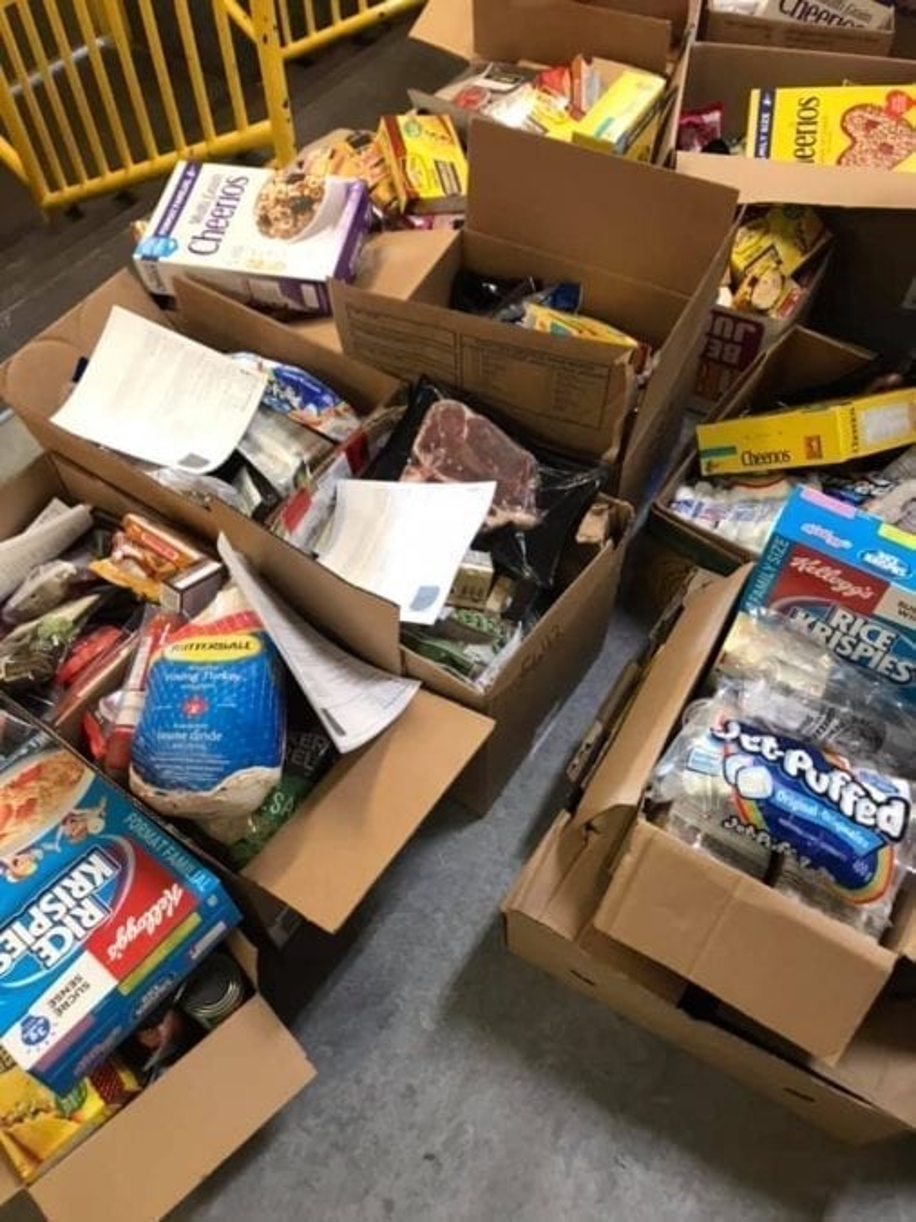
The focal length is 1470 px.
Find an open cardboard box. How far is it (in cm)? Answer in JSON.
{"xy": [578, 241], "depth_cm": 189.9}
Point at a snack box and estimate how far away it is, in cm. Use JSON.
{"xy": [256, 234], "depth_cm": 192.6}
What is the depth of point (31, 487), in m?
1.833
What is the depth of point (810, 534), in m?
1.621
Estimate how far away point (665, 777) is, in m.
1.553
